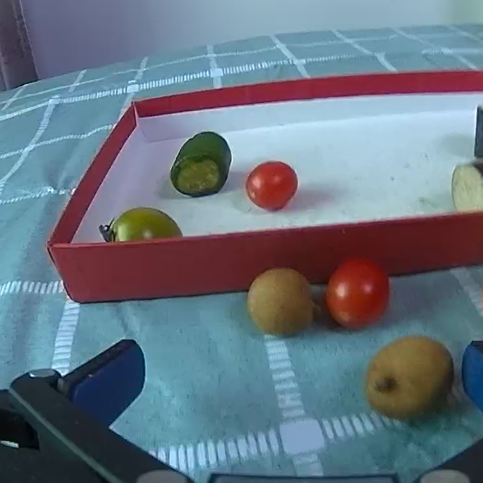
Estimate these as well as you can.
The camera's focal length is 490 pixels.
Q: To head to the brown longan, should the red tomato @ (x=357, y=294) move down or up in the image?
(A) down
(B) up
A: (A) down
Q: Would a person carrying the green tomato @ (x=143, y=225) over to the red tomato @ (x=357, y=294) have to move it toward the right or the left side of the photo?
(A) right
(B) left
A: (A) right
Q: To reach the brown longan, does the green tomato @ (x=143, y=225) need to go left or right, judging by the image?
(A) left
(B) right
A: (B) right
Q: For grasp planning: is the width of the red tomato @ (x=357, y=294) more than 10 millimeters?
(A) No
(B) Yes
A: (B) Yes
Q: Looking from the brown longan in the image, is the green tomato @ (x=143, y=225) up or down?
(A) up
(B) down
A: (A) up
